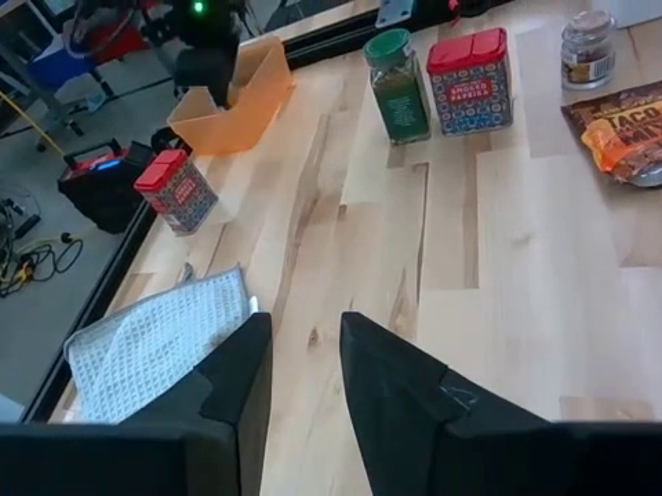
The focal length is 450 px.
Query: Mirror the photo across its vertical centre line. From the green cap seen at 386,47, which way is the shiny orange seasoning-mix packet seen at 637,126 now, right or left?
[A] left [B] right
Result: [A] left
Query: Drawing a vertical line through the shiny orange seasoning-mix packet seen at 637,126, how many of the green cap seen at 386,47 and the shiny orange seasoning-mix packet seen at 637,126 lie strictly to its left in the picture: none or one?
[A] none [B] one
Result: [B] one
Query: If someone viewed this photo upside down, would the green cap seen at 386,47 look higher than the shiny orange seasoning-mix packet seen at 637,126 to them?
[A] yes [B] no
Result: [B] no
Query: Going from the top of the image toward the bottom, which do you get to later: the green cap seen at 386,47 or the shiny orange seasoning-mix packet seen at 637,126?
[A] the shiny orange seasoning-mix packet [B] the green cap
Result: [A] the shiny orange seasoning-mix packet
